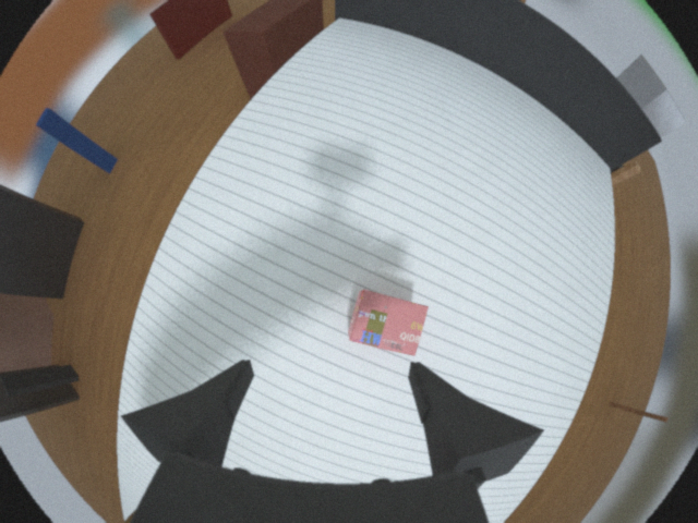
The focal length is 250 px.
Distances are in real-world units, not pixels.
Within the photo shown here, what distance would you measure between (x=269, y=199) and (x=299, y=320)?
15.4cm

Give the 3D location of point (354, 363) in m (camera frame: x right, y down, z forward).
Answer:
(0.007, 0.118, 0.267)

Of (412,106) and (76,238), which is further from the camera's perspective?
(76,238)

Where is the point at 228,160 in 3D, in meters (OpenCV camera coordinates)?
(-0.171, -0.144, 0.300)

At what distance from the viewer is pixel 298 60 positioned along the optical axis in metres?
0.34

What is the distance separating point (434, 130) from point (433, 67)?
176mm

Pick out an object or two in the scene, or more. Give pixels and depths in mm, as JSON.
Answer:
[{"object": "box", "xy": [387, 323], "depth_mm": 216}]

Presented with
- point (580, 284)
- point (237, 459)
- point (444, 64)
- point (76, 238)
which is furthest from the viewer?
point (76, 238)

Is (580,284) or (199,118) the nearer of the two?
(580,284)

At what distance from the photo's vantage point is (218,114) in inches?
52.10

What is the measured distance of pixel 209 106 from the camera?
1337mm

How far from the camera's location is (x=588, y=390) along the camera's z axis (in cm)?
110.3

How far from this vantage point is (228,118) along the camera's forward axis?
4.325ft

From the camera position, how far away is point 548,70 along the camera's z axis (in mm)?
264

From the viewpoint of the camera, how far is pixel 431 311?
27.8cm

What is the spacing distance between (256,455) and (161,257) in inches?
12.00

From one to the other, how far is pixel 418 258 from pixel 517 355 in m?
0.21

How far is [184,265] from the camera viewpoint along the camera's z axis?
0.28 m
